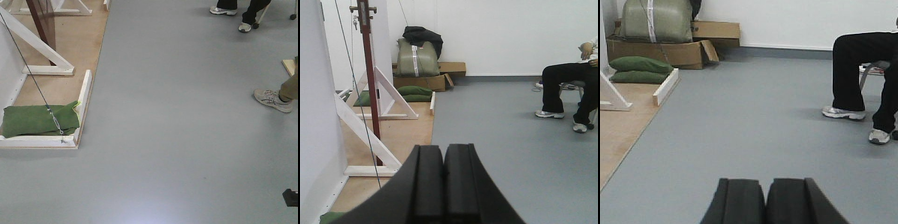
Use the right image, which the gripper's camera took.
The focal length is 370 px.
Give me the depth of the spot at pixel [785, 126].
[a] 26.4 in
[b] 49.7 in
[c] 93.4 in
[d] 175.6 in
c
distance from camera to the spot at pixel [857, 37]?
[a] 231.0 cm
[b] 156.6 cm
a
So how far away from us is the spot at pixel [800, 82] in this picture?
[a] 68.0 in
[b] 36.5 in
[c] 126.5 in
c
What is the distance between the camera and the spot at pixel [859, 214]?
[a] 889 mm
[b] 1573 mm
b
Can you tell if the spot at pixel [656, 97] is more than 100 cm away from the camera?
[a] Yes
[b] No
a
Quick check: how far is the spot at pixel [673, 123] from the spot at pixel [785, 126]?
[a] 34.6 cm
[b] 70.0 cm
b
